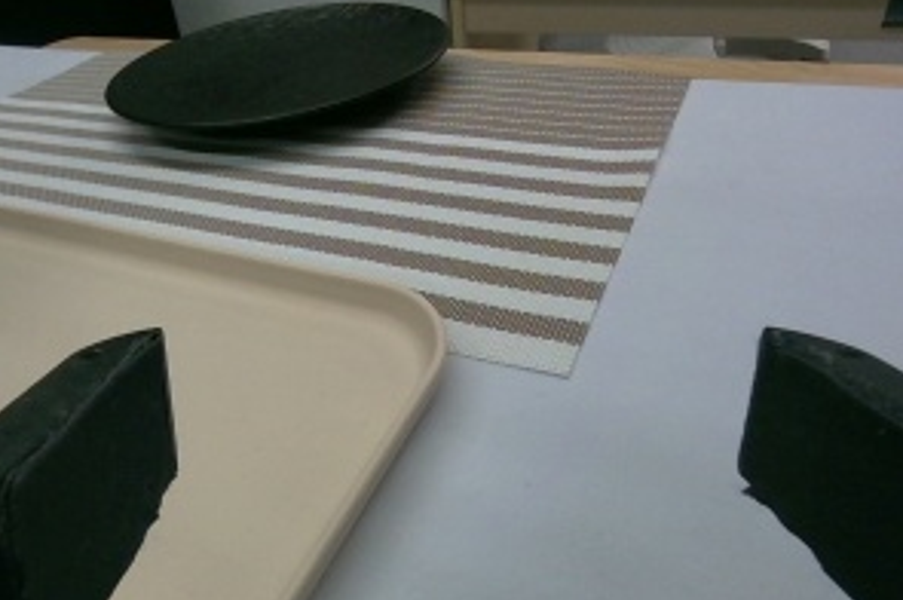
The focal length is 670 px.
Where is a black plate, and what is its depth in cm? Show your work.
Pixel: (277, 65)
Endpoints: (108, 100), (445, 33)
Span in pixels = sqrt((445 - 108)^2 + (100 - 33)^2) = 344 px
Physical span: about 19.9 cm
Depth = focal length * physical span / span in pixels = 670 * 19.9 / 344 = 38.8 cm
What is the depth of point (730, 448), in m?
0.172
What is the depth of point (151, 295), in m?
0.251
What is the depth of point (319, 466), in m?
0.180
